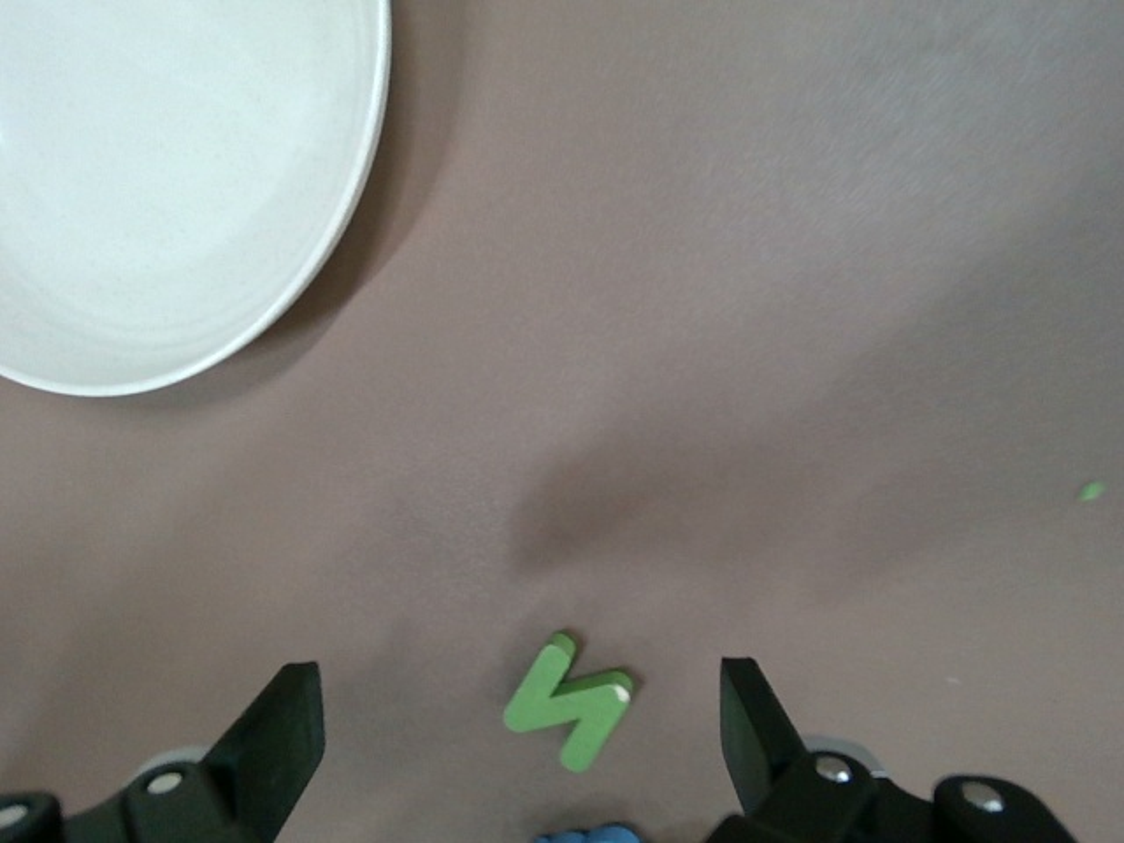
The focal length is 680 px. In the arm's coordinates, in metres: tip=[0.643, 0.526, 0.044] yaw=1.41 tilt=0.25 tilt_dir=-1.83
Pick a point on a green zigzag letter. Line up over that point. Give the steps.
Green zigzag letter: at (571, 699)
Going straight down, the gripper lands at: (564, 608)
Gap right in the image ~ 0.003 m
Gap up in the image ~ -0.025 m
Image right, in the arm's axes = (cos(yaw), sin(yaw)) = (cos(1.41), sin(1.41)) = (0.160, 0.987)
Image up, in the arm's axes = (-sin(yaw), cos(yaw)) = (-0.987, 0.160)
Move = gap right * image right + gap up * image up = 0.003 * (0.160, 0.987) + (-0.025) * (-0.987, 0.160) = (0.025, -0.001) m
Goal = tip + move = (0.643, 0.526) + (0.025, -0.001) = (0.668, 0.525) m
Distance to move = sqrt(0.025**2 + (-0.001)**2) = 0.025 m
Already lined up (within 0.02 m)? 0.025 >= 0.02, so no
